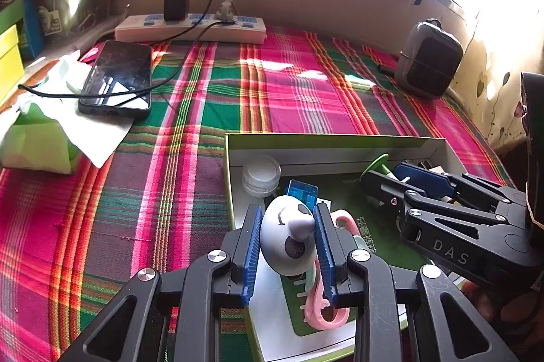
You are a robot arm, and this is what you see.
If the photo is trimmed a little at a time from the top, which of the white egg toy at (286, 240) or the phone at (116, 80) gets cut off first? The phone.
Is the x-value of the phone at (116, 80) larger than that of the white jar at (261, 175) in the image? No.
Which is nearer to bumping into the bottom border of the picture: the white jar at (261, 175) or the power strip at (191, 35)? The white jar.
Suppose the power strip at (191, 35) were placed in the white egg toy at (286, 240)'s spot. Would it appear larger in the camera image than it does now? Yes.
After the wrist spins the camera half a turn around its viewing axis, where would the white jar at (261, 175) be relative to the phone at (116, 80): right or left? Left.
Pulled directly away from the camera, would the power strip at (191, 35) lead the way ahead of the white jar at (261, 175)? Yes.
